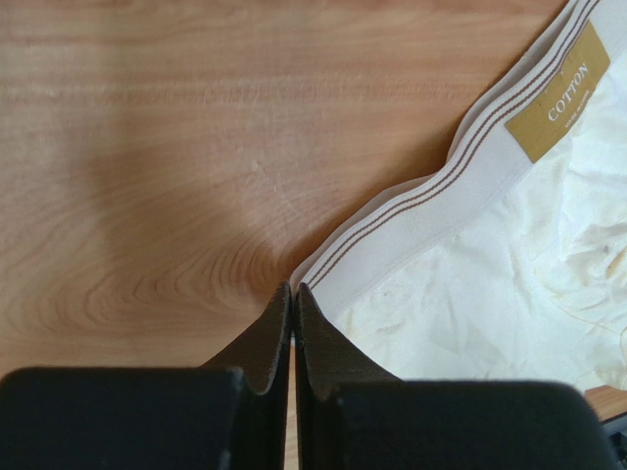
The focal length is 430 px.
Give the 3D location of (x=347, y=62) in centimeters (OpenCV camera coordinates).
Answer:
(1.1, -5.8, 14.4)

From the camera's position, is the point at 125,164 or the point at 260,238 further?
the point at 260,238

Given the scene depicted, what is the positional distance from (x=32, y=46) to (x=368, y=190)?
11.6 centimetres

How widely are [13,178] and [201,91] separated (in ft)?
0.20

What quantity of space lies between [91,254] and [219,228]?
0.04m

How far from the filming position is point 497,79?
0.17 meters

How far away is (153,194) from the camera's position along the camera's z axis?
13.3 centimetres

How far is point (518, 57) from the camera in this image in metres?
0.17

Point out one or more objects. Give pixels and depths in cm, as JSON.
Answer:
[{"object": "striped waistband", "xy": [421, 191], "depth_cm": 16.8}]

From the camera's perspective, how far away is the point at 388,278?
0.584 feet

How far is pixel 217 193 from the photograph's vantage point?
142 millimetres

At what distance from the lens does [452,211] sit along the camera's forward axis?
177 millimetres

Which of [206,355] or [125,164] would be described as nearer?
[125,164]

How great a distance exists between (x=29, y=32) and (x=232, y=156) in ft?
0.21

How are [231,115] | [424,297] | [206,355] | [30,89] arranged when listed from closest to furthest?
[30,89]
[231,115]
[206,355]
[424,297]

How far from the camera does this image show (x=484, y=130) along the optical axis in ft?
0.56

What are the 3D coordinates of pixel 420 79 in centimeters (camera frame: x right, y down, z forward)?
(3.9, -5.7, 15.7)

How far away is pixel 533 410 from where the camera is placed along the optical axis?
1.28 inches
